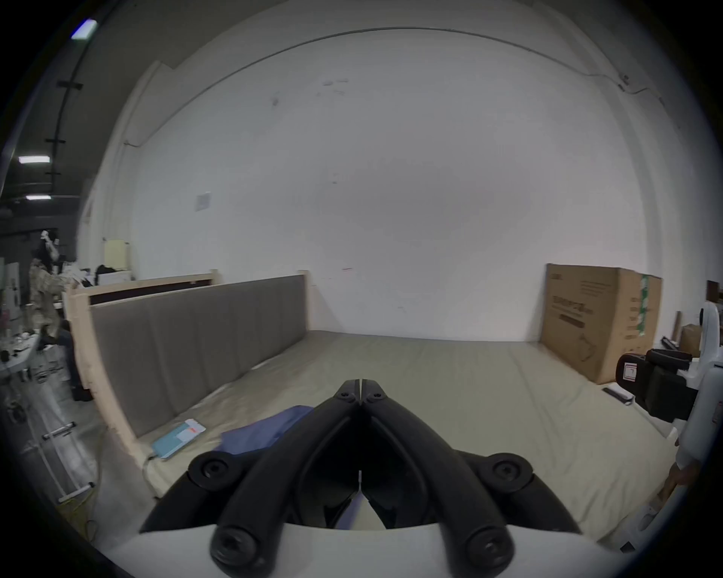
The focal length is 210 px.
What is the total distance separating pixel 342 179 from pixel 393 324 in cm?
92.7

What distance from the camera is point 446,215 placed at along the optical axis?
1095 mm

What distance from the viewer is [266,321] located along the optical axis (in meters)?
0.875

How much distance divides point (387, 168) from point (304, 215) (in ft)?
1.917

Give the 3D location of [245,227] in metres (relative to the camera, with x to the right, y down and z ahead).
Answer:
(-0.856, -0.463, 1.384)

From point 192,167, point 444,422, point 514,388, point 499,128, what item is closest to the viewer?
point 444,422

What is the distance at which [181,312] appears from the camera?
465 mm

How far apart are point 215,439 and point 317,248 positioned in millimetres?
1117

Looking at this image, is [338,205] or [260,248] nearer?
[338,205]

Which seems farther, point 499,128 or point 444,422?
point 499,128

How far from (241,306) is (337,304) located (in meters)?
0.650

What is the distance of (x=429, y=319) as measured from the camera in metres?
1.187

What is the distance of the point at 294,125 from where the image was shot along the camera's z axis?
1.208 m

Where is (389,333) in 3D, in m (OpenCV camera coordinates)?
(0.164, 0.262, 1.250)

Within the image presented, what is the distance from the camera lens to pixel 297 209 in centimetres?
127.9

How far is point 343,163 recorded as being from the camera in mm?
1178

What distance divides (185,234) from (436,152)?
220.7 cm

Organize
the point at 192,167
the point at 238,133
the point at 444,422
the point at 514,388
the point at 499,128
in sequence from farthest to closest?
1. the point at 192,167
2. the point at 238,133
3. the point at 499,128
4. the point at 514,388
5. the point at 444,422

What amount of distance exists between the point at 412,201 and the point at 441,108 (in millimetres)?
715

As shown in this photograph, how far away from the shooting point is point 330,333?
1258 millimetres

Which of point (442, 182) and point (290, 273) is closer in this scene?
point (442, 182)

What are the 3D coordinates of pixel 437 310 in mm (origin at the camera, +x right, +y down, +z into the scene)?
(433, 116, 1172)

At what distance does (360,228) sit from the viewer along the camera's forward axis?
121.0 centimetres
